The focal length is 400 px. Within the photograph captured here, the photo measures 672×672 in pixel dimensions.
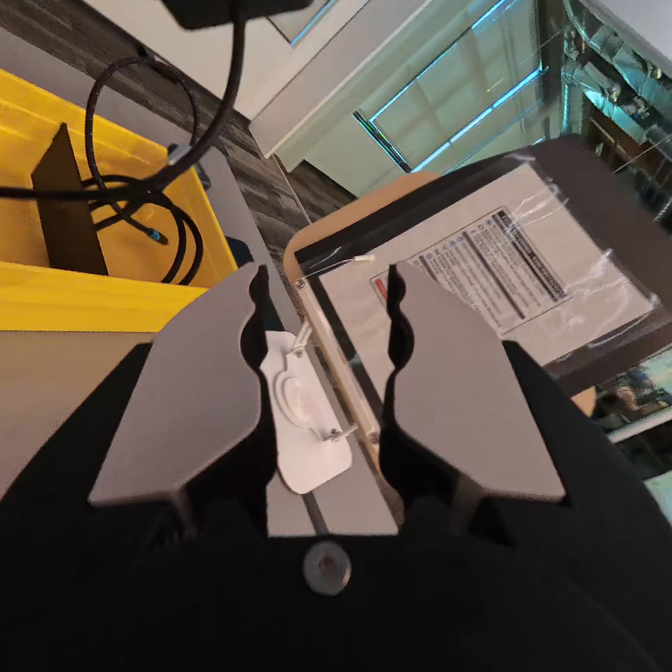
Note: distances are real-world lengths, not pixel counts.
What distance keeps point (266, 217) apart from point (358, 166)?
253.1 cm

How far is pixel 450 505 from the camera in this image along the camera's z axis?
0.07 metres

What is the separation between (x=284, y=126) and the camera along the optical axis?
3.25 m

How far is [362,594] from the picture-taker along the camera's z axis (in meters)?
0.05

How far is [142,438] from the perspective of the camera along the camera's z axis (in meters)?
0.07

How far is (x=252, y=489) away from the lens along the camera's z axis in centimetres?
8.0

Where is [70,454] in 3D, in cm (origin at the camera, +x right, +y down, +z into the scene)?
(-4.5, 1.9, 7.1)

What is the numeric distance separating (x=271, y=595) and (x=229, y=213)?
0.75 meters

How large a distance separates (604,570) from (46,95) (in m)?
0.49

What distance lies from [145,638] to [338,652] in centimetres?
2.1

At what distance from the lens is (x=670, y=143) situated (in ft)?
11.19

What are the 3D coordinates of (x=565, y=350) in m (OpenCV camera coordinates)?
(0.232, 0.010, 0.412)

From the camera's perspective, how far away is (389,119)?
435.0cm

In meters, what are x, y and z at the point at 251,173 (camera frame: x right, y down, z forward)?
(-0.648, -1.258, 2.912)

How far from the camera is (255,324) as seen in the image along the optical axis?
0.10m

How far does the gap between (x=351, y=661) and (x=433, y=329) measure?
66mm

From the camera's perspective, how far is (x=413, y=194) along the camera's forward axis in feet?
1.57
